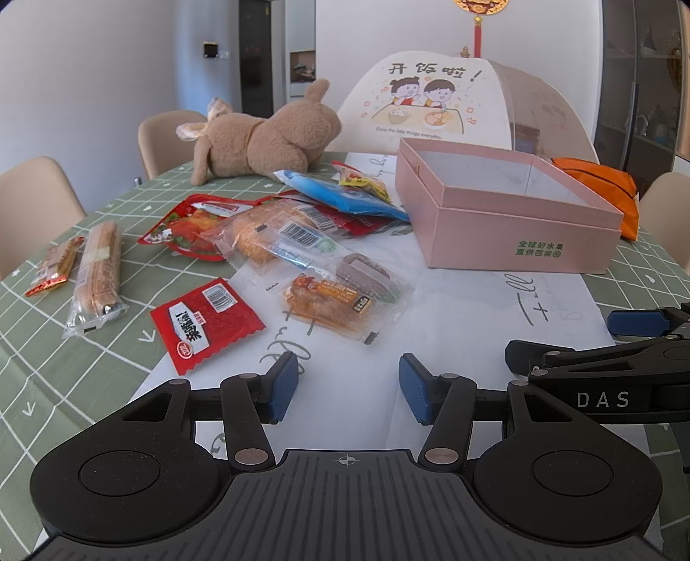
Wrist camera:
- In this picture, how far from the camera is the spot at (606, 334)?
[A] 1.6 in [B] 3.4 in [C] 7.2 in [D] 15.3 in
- [C] 7.2 in
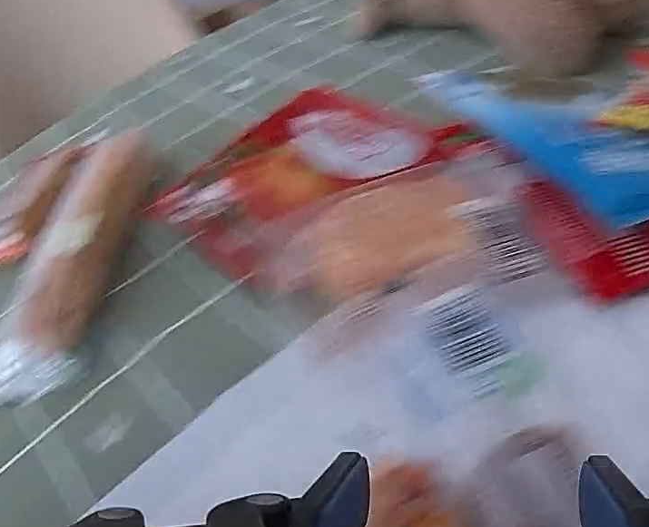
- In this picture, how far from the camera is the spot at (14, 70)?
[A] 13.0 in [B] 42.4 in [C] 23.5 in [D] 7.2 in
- [B] 42.4 in
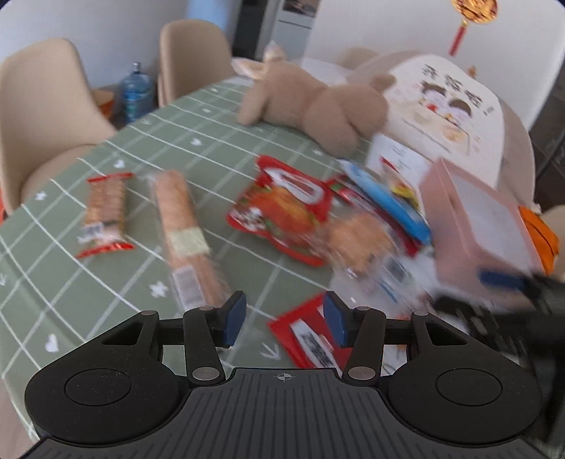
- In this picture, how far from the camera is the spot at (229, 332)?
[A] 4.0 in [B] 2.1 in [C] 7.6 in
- [A] 4.0 in
